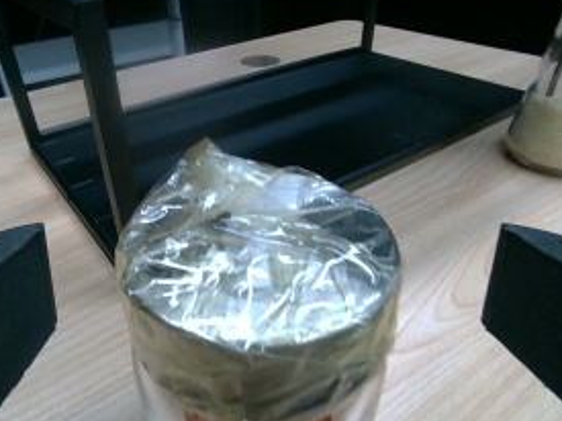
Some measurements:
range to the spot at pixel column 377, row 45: 62 cm
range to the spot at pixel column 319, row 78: 48 cm
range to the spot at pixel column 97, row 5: 18 cm
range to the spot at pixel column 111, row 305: 22 cm
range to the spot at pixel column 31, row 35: 162 cm
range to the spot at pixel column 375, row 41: 63 cm
